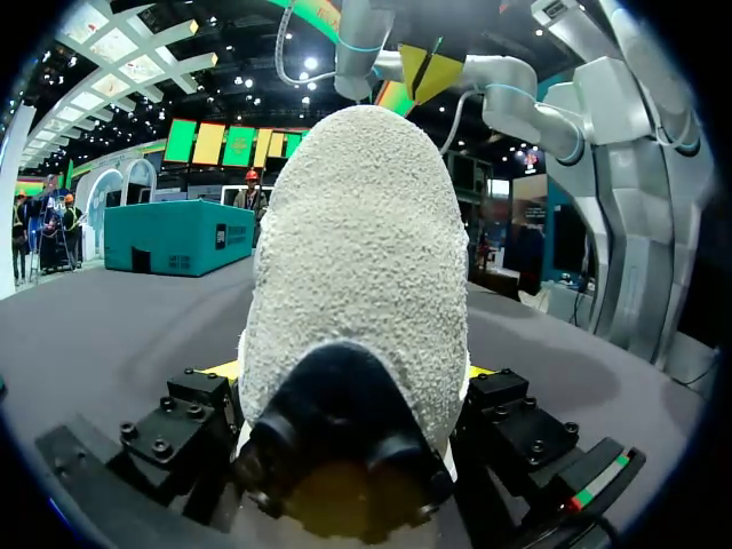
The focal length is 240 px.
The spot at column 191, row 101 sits three hundred fifty-three centimetres from the camera.
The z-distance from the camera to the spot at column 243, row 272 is forty-six centimetres.
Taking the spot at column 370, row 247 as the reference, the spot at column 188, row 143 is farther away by three hundred ninety-three centimetres.
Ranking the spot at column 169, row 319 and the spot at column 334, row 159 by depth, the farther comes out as the spot at column 169, row 319.
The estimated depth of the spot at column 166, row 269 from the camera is thirty-six centimetres.
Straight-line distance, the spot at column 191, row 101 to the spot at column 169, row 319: six hundred forty-four centimetres.
